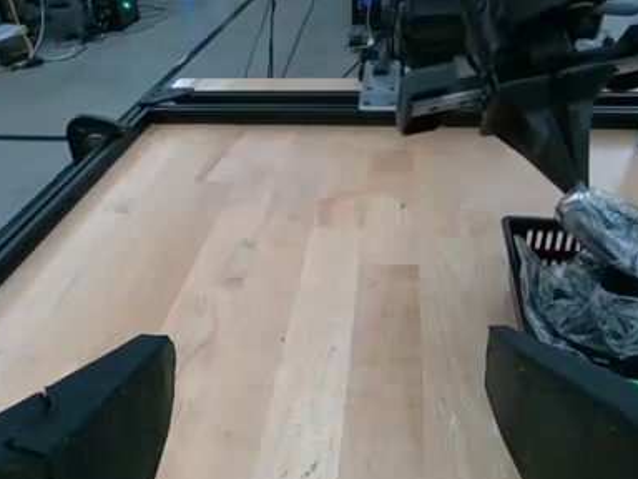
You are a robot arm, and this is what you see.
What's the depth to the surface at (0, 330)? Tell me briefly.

About 38.6 cm.

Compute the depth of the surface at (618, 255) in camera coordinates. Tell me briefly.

31.7 cm, roughly.

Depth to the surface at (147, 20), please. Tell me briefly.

471.4 cm from the camera.

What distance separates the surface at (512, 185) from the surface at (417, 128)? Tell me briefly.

~19.9 cm

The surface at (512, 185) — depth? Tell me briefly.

54.3 cm or so.

